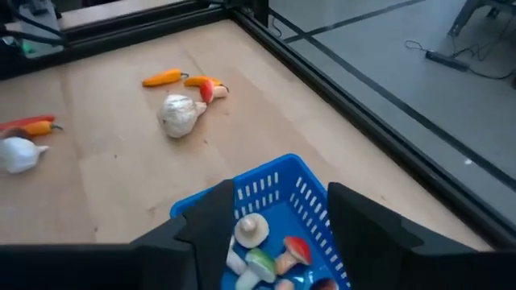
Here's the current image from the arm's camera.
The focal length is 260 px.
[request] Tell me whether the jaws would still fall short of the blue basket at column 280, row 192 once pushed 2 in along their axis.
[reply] Yes.
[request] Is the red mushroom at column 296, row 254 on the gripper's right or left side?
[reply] For the red mushroom at column 296, row 254, it's right.
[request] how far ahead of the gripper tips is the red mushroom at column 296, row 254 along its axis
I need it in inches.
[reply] It's 2.7 in.
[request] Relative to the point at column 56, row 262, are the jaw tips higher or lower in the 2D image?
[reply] The jaw tips are higher in the 2D image.
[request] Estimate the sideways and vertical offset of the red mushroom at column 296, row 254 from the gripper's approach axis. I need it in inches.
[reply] The gripper should go 0.7 in right and 3.9 in down.
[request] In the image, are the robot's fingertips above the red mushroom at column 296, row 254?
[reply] Yes.
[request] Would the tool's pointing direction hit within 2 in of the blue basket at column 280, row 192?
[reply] No.
